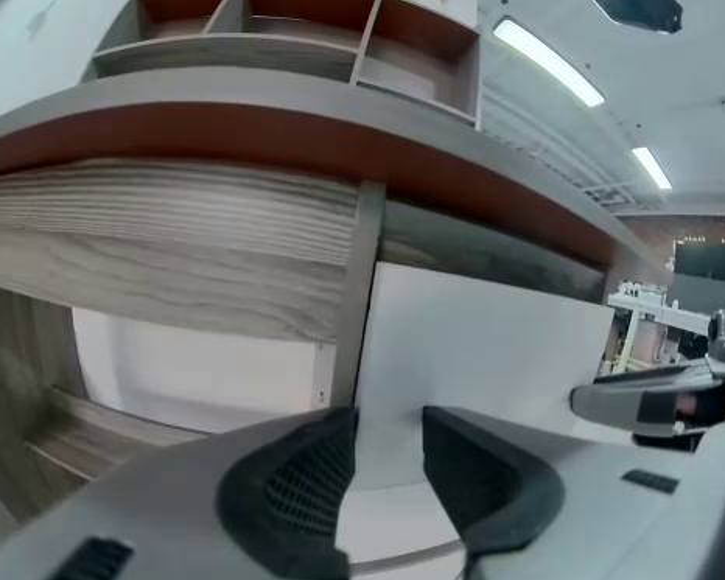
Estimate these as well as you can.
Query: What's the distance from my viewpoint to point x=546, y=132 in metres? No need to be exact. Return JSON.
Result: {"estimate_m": 2.0}
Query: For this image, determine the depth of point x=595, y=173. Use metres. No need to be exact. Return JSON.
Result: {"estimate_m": 2.3}
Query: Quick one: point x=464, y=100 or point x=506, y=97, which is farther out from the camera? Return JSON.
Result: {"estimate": "point x=506, y=97"}
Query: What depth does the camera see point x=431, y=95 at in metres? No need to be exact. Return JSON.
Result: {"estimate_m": 0.4}
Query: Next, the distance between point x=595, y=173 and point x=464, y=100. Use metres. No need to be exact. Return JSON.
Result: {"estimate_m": 4.0}
